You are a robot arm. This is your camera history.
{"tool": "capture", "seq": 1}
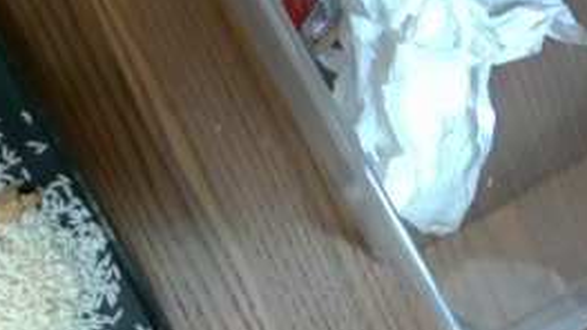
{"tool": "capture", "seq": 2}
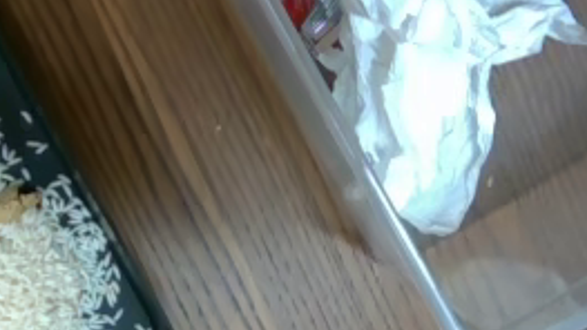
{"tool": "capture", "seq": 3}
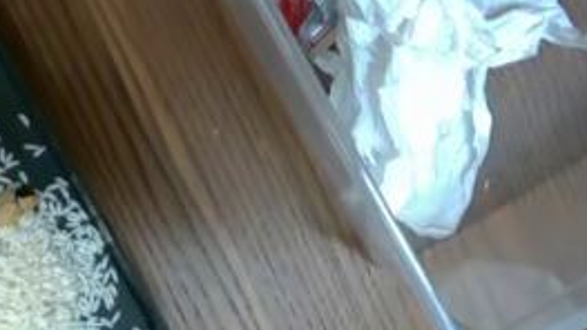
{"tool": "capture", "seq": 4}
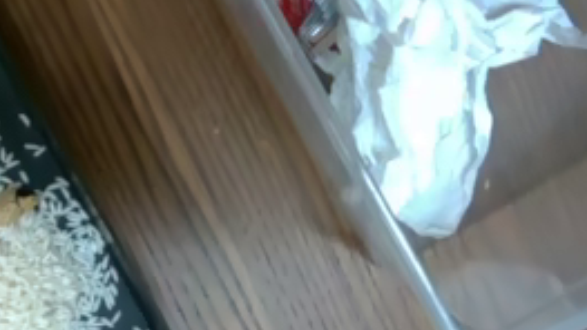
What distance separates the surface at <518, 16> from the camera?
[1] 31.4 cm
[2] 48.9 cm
[1]
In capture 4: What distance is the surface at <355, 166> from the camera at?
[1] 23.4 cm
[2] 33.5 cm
[1]
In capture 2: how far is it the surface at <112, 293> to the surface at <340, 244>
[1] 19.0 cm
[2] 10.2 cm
[2]
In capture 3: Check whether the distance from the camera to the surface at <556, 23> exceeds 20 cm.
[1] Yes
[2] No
[1]
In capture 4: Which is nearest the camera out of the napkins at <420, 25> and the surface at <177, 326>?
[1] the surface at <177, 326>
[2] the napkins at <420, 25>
[2]
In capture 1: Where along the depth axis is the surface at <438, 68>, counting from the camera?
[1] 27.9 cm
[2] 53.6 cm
[1]
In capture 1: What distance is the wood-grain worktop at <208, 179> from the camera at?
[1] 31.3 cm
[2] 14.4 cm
[1]
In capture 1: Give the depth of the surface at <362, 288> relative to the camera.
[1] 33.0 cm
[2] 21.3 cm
[1]
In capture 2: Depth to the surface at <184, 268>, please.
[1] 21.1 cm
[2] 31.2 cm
[2]
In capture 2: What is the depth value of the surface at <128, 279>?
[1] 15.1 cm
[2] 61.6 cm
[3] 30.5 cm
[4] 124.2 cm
[3]
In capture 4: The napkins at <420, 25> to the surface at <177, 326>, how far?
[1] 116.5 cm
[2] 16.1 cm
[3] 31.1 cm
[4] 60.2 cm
[2]
